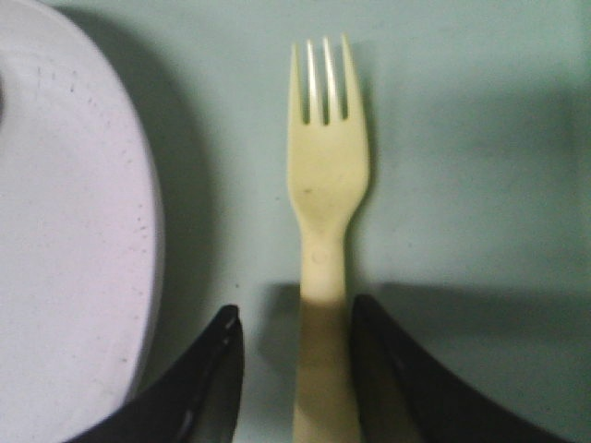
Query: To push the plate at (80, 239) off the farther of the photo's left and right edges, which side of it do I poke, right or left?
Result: left
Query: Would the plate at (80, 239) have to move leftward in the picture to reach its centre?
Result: no
